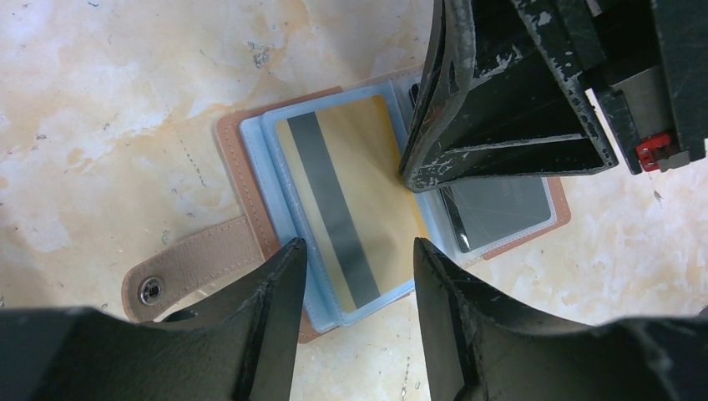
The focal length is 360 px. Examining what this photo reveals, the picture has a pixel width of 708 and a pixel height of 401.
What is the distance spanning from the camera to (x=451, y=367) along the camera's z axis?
3.34 inches

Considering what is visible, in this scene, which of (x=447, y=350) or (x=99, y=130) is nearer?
(x=447, y=350)

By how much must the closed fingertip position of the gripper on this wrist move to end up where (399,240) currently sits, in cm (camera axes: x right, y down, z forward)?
(1.8, -0.1, 1.4)

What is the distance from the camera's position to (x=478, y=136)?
126 mm

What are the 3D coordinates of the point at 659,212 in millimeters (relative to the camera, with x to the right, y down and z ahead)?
(188, 8, 224)

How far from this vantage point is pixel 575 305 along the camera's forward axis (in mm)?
206

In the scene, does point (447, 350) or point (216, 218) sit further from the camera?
point (216, 218)

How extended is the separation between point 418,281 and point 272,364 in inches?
2.39

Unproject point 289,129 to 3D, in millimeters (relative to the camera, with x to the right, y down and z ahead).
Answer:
(-29, -29, 148)

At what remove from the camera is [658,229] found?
224 millimetres

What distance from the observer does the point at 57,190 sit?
138 millimetres

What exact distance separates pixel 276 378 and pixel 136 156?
4.27 inches

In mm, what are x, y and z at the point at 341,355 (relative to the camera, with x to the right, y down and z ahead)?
(-9, 73, 169)

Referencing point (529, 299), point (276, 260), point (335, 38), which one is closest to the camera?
point (276, 260)

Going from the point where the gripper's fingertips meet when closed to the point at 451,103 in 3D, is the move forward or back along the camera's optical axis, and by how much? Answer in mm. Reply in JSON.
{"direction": "back", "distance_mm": 49}

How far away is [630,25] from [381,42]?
0.114 m

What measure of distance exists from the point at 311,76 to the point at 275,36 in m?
0.023

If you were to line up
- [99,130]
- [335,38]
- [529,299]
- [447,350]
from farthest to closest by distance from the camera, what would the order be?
[529,299], [335,38], [99,130], [447,350]

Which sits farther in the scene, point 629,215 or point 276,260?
point 629,215

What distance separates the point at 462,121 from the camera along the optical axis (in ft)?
0.393

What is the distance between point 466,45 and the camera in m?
0.078

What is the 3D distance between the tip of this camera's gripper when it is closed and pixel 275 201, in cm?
4.0

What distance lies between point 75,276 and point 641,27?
0.194m

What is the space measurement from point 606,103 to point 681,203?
213mm

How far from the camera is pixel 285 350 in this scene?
101 mm

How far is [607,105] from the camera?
81mm

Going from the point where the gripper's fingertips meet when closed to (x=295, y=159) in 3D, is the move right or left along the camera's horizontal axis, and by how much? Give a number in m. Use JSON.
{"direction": "left", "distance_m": 0.026}
